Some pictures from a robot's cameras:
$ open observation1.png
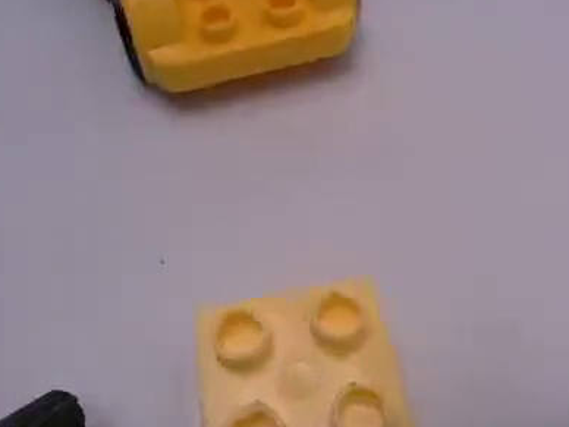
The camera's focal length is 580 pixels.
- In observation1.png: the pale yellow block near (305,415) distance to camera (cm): 9.2
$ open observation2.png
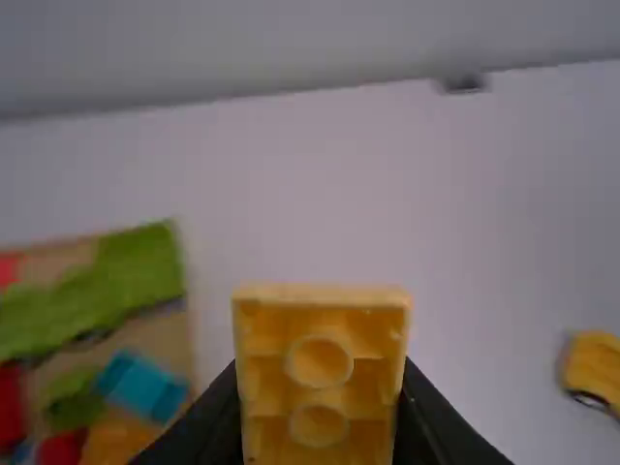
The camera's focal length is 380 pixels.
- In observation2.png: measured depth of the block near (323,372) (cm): 7.2
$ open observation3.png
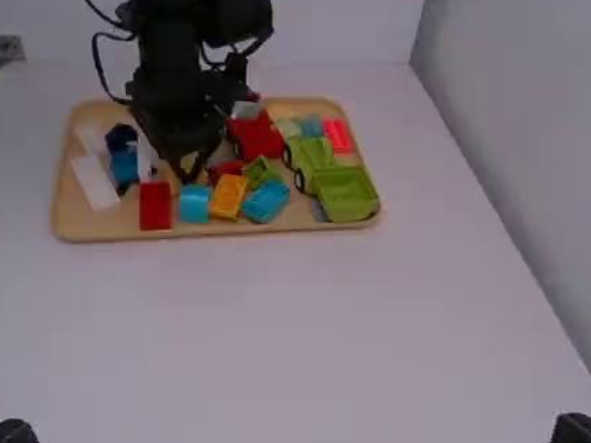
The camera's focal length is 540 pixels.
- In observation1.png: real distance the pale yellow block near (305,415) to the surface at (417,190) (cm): 6.6
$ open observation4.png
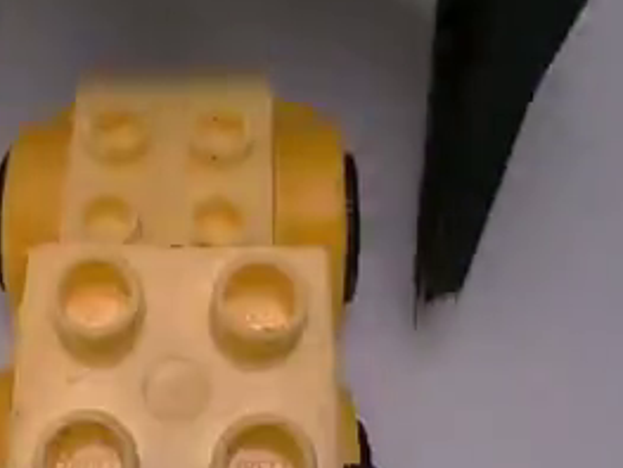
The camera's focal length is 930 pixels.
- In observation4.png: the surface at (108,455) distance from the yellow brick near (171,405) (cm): 0.7
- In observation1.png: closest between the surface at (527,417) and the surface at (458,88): surface at (527,417)
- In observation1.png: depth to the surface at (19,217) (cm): 13.9
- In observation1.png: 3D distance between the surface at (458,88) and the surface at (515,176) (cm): 3.2
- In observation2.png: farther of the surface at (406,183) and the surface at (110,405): surface at (406,183)
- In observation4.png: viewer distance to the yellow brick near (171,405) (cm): 8.7
